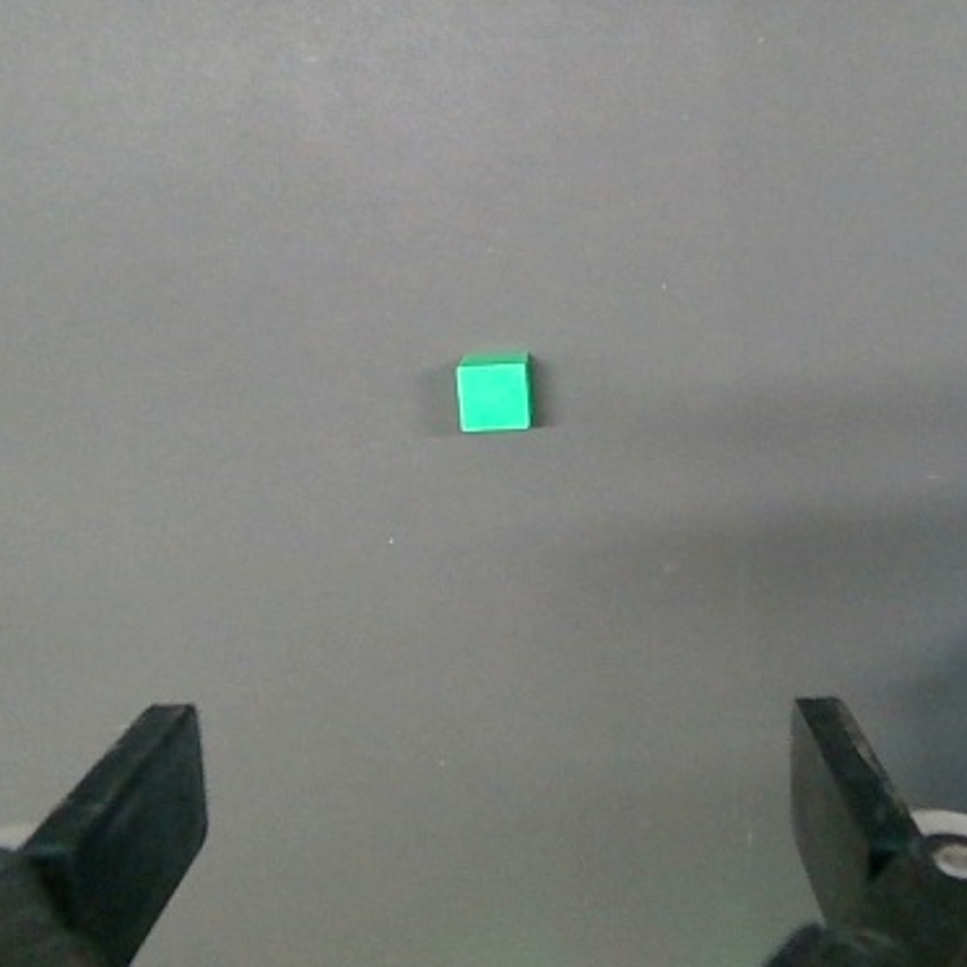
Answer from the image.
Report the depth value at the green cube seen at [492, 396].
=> 53.2 centimetres
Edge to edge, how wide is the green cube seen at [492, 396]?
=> 3.8 centimetres
